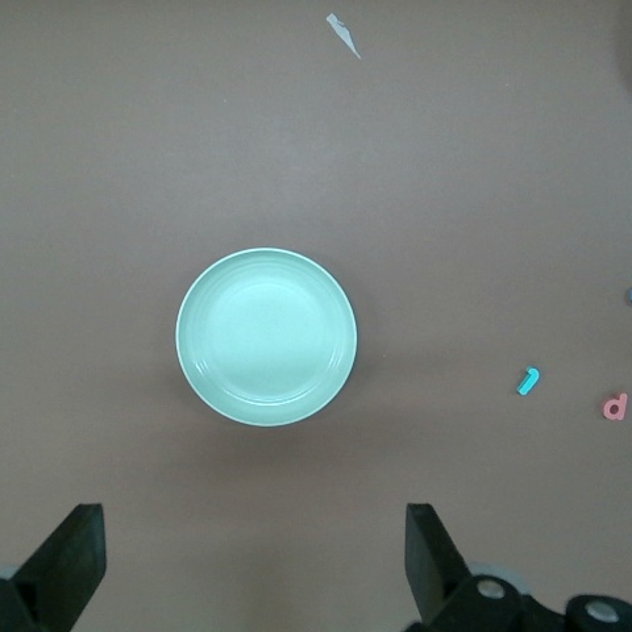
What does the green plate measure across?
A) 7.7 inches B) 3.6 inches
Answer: A
